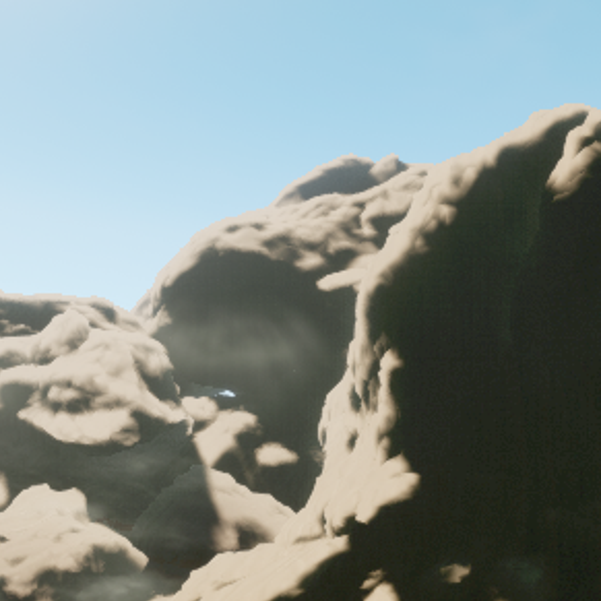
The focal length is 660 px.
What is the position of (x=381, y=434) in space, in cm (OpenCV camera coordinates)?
(386, 659, 3712)

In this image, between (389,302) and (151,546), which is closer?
(389,302)

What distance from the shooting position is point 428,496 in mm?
34516

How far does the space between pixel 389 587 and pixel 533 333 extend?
13175 mm

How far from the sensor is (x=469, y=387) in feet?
116

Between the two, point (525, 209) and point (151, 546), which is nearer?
point (525, 209)

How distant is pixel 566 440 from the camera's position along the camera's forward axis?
118ft

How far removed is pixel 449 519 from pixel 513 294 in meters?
10.9

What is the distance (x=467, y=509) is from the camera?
34275mm

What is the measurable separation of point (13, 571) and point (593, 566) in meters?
48.7

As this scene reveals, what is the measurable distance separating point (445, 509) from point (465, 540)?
147 centimetres

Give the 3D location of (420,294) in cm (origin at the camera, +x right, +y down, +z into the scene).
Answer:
(596, -67, 3606)

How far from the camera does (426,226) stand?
36.4 metres

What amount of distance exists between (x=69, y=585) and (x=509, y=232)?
5098cm

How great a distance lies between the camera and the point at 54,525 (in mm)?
67237

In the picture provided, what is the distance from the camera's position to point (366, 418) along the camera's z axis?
1593 inches

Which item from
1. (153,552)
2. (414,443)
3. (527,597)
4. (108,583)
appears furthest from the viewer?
(153,552)

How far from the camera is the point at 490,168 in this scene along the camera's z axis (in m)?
34.6

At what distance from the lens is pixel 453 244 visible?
35546 mm

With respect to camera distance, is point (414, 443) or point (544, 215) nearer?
point (544, 215)

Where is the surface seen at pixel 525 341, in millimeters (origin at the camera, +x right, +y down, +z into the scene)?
(10412, 1561, 34186)

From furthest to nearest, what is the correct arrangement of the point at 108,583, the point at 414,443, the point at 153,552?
1. the point at 153,552
2. the point at 108,583
3. the point at 414,443

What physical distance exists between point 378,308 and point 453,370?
483 cm
